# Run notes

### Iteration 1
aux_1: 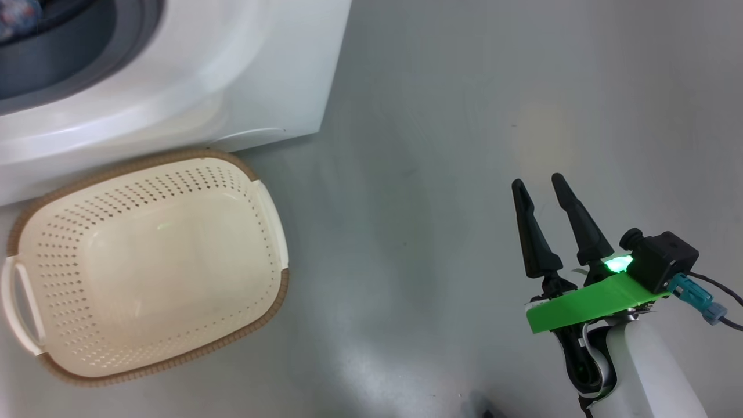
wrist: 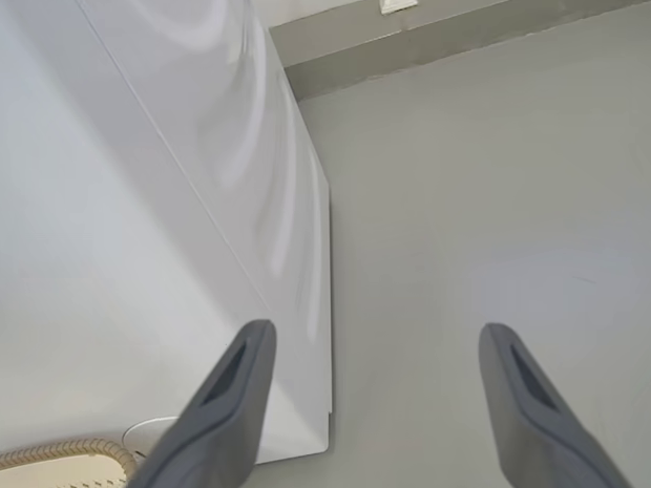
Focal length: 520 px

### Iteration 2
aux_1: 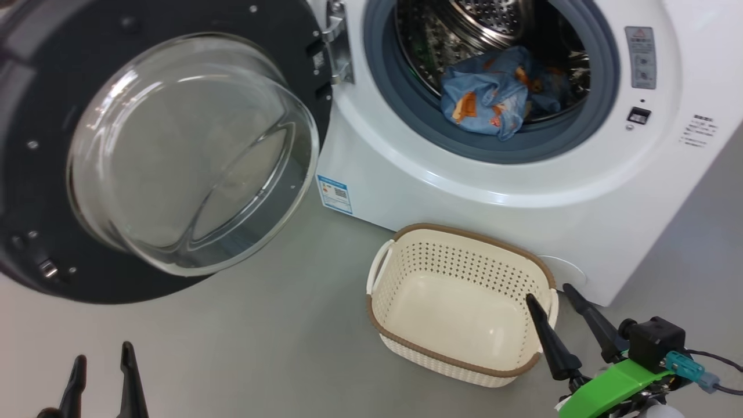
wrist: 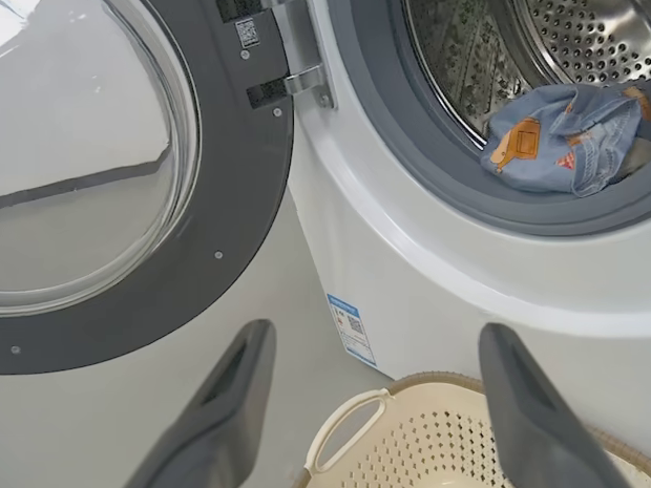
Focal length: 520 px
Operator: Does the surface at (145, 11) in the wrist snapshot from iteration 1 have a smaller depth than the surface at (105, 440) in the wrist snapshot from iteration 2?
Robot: yes
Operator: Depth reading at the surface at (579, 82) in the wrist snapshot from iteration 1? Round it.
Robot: 0.71 m
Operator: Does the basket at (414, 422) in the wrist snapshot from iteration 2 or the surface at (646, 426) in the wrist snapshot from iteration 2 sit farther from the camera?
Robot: the basket at (414, 422) in the wrist snapshot from iteration 2
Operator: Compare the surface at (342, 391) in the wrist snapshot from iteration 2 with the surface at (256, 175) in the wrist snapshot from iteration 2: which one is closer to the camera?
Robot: the surface at (256, 175) in the wrist snapshot from iteration 2
